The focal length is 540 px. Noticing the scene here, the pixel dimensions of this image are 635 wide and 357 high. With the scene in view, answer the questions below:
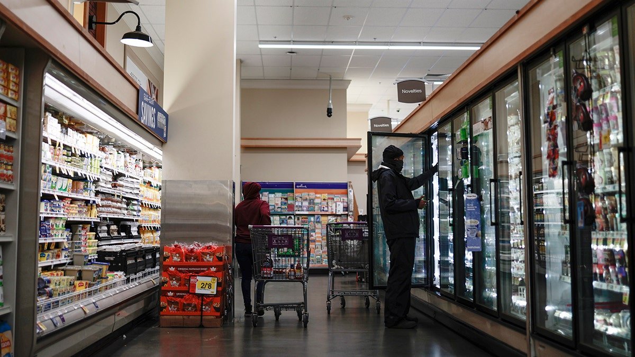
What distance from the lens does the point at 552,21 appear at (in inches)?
138

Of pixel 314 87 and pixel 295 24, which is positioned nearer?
pixel 295 24

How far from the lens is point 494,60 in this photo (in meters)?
4.57

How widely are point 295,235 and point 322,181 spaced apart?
24.6ft

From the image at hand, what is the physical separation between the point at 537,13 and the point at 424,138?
122 inches

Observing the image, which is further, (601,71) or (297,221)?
(297,221)

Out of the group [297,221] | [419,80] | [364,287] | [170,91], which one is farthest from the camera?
[297,221]

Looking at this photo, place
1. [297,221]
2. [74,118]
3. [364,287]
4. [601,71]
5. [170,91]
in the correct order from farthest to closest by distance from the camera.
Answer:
[297,221] → [364,287] → [170,91] → [74,118] → [601,71]

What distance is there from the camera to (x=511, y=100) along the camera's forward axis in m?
4.66

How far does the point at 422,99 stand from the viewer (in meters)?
7.43

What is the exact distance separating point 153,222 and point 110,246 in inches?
92.7

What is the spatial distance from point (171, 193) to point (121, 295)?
54.2 inches

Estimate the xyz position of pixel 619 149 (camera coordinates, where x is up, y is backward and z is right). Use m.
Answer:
(0.15, -2.82, 1.57)

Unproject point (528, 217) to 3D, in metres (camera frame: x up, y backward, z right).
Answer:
(-0.28, -3.95, 1.54)

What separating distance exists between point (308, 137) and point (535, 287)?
10.3 m

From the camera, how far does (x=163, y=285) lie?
19.1 feet

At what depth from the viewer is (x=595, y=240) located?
323cm

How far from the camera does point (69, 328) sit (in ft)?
12.7

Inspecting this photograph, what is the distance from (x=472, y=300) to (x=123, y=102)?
147 inches

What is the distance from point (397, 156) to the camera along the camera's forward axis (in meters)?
5.88

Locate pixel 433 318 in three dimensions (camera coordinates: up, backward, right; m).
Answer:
(-1.62, -6.27, 1.35)

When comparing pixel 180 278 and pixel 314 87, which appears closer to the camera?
pixel 180 278

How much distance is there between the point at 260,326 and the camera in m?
5.86
